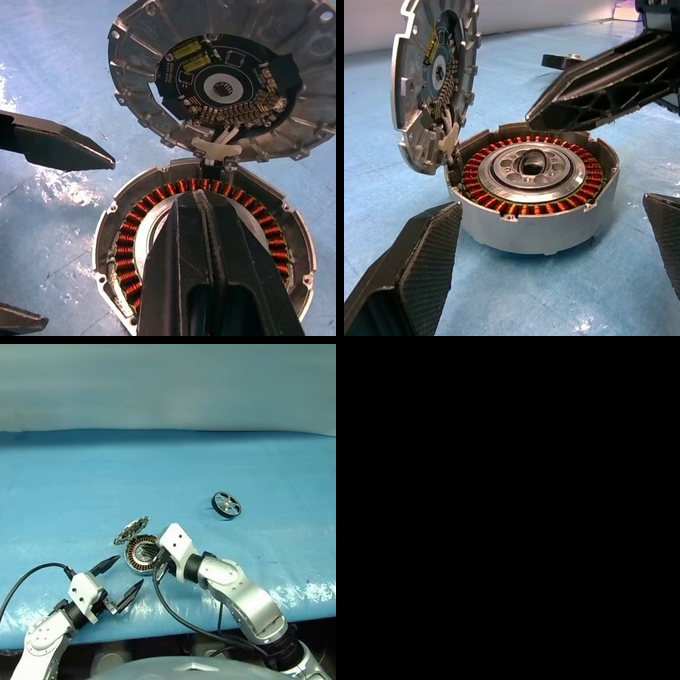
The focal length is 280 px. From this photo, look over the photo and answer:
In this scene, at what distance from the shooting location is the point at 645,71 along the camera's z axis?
100 mm

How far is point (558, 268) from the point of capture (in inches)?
5.01

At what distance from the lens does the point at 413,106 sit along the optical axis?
101 millimetres

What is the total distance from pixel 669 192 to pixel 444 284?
5.88 inches

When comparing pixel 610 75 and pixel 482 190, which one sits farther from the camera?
pixel 482 190

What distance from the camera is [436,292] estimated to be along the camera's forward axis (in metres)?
0.079

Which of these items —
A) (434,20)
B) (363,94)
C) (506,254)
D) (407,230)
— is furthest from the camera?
(363,94)

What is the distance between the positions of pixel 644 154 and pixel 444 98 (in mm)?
155

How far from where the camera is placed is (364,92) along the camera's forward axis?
32.3 centimetres

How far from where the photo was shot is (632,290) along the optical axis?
0.117 m

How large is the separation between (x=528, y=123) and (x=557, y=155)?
3.7 cm

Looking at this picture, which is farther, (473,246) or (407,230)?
(473,246)

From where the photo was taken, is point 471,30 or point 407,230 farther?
point 471,30

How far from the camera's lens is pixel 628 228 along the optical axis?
0.147 m

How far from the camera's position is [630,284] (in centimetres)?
11.9

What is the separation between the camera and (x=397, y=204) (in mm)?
166

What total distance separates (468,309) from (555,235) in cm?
4.7

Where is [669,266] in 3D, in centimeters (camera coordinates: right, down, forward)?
(5.1, 3.2, 8.6)

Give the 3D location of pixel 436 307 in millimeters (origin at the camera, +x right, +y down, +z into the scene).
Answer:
(-22, 40, 79)

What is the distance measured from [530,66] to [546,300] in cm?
36.3

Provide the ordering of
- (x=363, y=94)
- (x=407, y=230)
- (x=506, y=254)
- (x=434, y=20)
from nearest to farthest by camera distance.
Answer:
(x=407, y=230) < (x=434, y=20) < (x=506, y=254) < (x=363, y=94)

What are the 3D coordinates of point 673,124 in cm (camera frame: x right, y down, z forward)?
(14.9, -4.0, 24.7)

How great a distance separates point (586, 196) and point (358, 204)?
132mm
